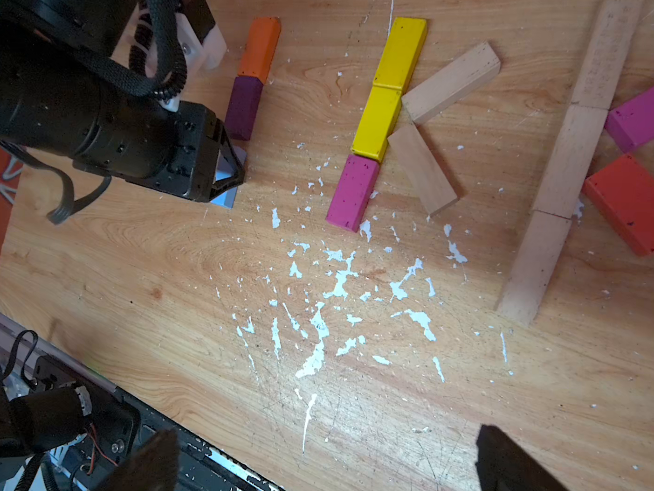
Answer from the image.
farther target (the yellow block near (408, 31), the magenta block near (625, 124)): yellow block
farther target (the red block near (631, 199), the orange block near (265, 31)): orange block
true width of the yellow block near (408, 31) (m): 0.031
